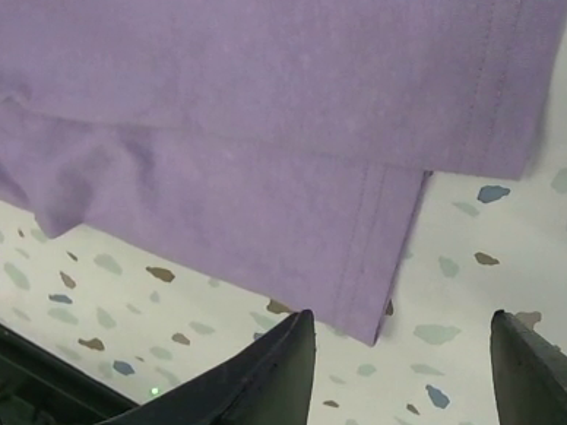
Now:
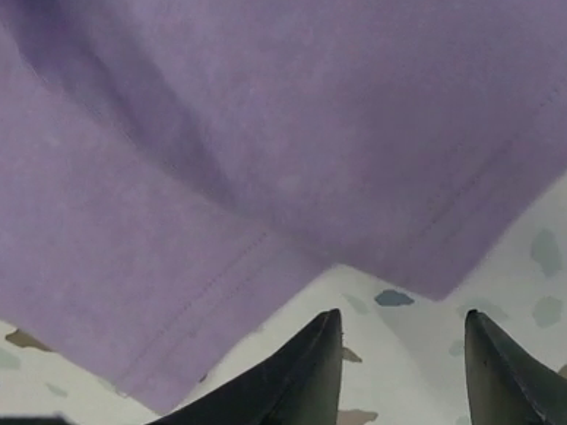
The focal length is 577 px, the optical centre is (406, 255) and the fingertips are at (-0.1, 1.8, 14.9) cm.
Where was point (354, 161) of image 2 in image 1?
[390, 83]
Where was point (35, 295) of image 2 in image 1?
[267, 270]
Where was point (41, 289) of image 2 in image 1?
[268, 264]
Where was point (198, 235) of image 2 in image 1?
[329, 188]
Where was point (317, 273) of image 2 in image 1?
[422, 185]
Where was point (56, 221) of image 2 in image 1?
[253, 210]
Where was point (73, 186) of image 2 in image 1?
[251, 180]
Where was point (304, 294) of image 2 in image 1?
[422, 210]
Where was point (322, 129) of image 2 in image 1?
[356, 69]
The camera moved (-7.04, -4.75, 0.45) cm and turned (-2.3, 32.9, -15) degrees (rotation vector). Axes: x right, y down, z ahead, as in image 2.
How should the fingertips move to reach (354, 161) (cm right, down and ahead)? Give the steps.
Match in image 1: (390, 83)
Lens distortion: small
With the camera's turn undone = (390, 83) rotated by (2.3, -32.9, 15) degrees = (76, -25)
Shift in x = 76 - 354 = -278 px
Pixels from centre = 76 - 406 = -330 px
Depth = (focal length * move right - pixels from centre * move ahead) / shift = (577 * (-7.04) - (-330) * 0.45) / (-278) = (-4062.08 - (-148.5)) / (-278) = -3913.58 / (-278) = 14.1 cm
Right of the camera = (x - centre x) * depth / focal length = (354 - 406) * 14.1 / 577 = -1.3 cm
Down from the camera = (y - centre y) * depth / focal length = (161 - 255) * 14.1 / 577 = -2.3 cm
From the fingertips = (right, down, depth) - fingertips = (-1.3, -2.3, 14.1) - (-0.1, 1.8, 14.9) = (-1.2, -4.1, -0.8) cm
Between the fingers? no
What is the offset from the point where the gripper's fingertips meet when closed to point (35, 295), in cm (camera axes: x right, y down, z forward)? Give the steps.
Match in image 1: (267, 270)
Lens distortion: small
With the camera's turn undone = (267, 270) rotated by (2.3, -32.9, 15) degrees = (-191, 140)
Shift in x = -191 - 35 = -226 px
Pixels from centre = -191 - 406 = -597 px
Depth = (focal length * move right - pixels from centre * move ahead) / shift = (577 * (-7.04) - (-597) * 0.45) / (-226) = (-4062.08 - (-268.65)) / (-226) = -3793.43 / (-226) = 16.8 cm
Right of the camera = (x - centre x) * depth / focal length = (35 - 406) * 16.8 / 577 = -10.8 cm
Down from the camera = (y - centre y) * depth / focal length = (295 - 255) * 16.8 / 577 = 1.2 cm
From the fingertips = (right, down, depth) - fingertips = (-10.8, 1.2, 16.8) - (-0.1, 1.8, 14.9) = (-10.7, -0.6, 1.9) cm
Between the fingers? no
